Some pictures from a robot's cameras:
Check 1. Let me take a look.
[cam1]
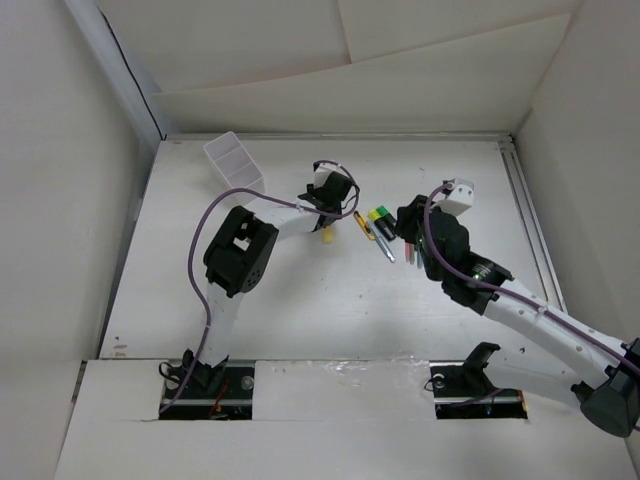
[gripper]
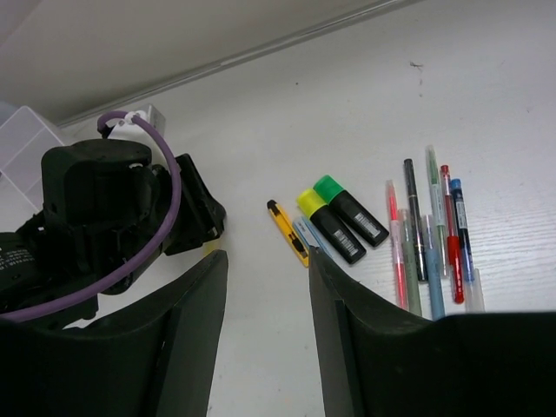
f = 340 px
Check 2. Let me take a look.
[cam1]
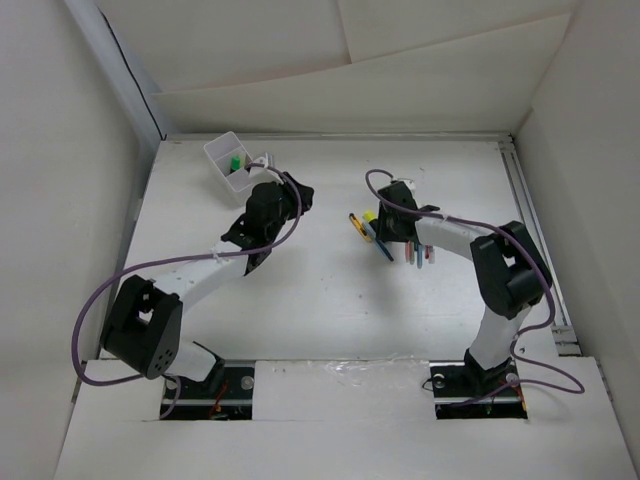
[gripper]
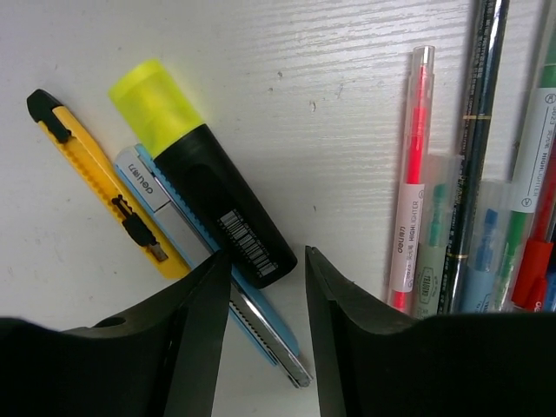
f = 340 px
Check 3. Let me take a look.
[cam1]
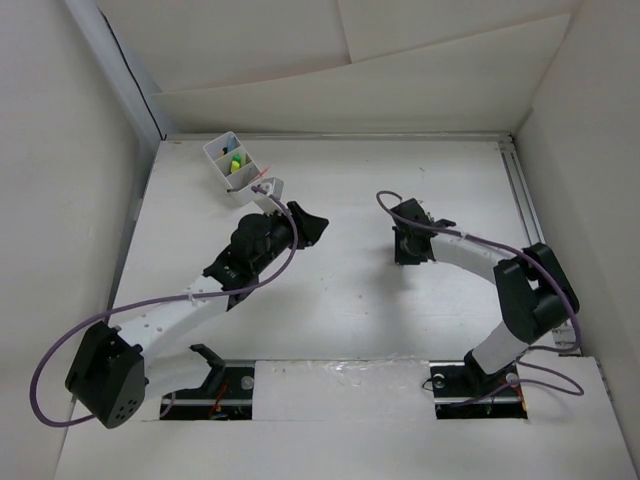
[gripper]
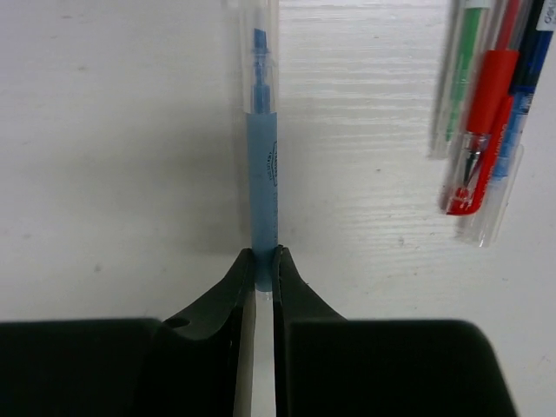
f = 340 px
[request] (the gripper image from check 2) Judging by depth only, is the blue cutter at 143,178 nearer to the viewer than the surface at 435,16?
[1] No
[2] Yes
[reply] [1]
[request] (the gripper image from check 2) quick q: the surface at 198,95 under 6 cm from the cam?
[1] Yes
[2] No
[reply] [2]
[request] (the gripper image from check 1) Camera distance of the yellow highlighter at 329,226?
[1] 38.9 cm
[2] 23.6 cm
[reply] [1]
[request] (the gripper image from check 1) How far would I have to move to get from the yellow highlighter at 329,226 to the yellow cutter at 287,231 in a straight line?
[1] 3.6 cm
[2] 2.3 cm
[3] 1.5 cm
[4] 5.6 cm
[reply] [4]
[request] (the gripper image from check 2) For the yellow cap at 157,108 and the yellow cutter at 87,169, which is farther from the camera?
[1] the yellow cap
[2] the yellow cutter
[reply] [2]
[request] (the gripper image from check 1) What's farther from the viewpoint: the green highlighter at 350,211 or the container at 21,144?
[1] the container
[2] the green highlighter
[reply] [1]
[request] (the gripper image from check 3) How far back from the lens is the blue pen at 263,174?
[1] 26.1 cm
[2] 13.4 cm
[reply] [2]
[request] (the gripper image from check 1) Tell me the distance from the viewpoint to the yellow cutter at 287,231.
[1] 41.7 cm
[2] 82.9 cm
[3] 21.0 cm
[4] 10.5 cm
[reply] [1]
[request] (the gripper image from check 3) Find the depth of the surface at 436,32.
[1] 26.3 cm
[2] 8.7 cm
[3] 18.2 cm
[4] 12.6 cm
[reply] [4]
